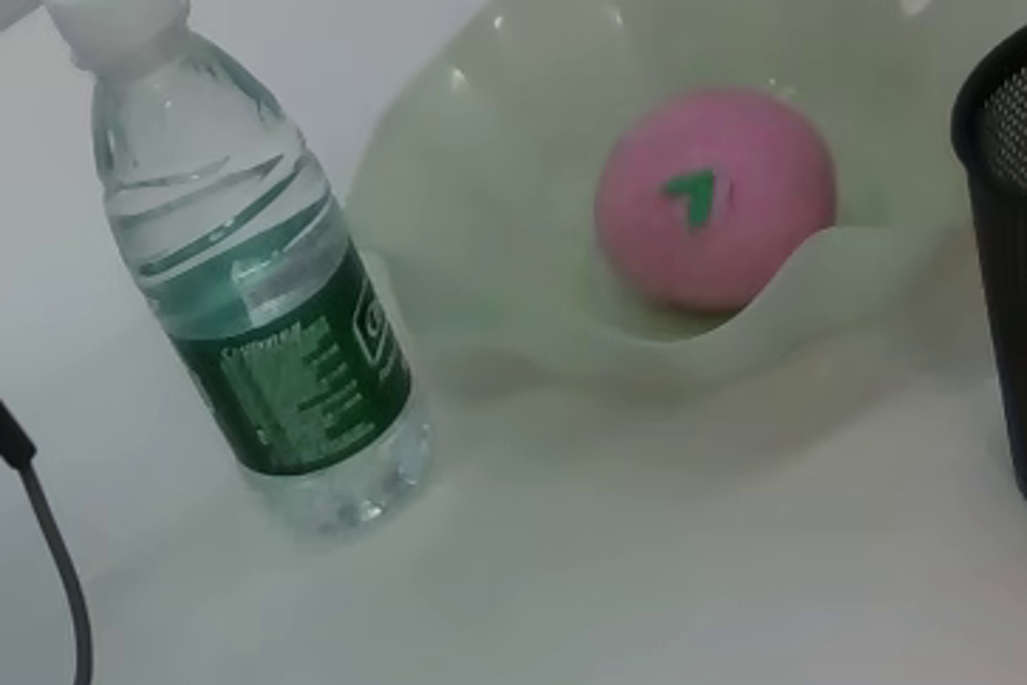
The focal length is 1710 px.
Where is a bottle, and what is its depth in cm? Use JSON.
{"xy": [224, 213], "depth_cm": 44.8}
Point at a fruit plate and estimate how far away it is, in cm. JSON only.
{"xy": [855, 7], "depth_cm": 55.4}
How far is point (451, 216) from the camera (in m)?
0.557
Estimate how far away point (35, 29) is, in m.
0.881
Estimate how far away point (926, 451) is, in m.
0.451
